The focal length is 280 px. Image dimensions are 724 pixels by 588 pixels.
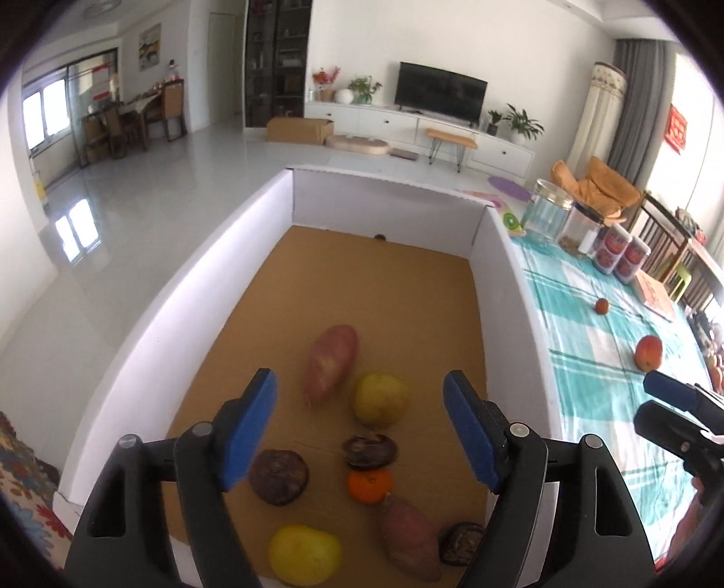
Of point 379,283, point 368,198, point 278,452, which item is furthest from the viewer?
point 368,198

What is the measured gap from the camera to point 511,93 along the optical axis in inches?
72.55

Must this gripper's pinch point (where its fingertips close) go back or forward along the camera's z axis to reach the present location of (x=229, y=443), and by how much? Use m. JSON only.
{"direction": "back", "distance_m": 0.066}

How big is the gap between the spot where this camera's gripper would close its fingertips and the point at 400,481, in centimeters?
12.8

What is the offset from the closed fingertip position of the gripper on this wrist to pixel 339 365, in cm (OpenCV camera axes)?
(-1.6, 2.0, 9.7)

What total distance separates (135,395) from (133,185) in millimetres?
2761

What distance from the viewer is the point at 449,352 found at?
11.04 inches

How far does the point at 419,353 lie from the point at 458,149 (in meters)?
2.629

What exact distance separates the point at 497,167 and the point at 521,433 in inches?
113.78

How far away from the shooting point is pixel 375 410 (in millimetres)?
199

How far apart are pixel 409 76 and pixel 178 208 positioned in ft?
7.695

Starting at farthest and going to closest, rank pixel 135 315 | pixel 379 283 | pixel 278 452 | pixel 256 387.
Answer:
1. pixel 135 315
2. pixel 379 283
3. pixel 278 452
4. pixel 256 387

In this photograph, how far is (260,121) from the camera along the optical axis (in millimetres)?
2537

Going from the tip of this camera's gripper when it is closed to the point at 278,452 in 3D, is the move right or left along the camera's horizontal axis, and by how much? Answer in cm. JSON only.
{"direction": "left", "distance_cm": 5.7}

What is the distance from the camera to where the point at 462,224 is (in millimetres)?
368

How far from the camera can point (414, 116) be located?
218.9cm

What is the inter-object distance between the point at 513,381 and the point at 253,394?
205 mm

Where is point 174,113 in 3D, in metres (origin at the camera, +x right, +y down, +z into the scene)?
(-2.459, -2.495, 2.501)

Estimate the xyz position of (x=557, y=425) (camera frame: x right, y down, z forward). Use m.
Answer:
(0.131, 0.083, 0.135)

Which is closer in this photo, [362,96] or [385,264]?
[385,264]

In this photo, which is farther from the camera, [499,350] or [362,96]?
[362,96]

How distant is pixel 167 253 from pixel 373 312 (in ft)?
4.539

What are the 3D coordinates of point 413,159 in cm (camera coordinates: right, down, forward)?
(50.0, -127.4, 229.1)

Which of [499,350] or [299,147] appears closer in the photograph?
[499,350]

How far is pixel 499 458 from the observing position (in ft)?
0.199

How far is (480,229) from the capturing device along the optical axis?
35.8cm

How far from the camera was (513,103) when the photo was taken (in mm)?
1901
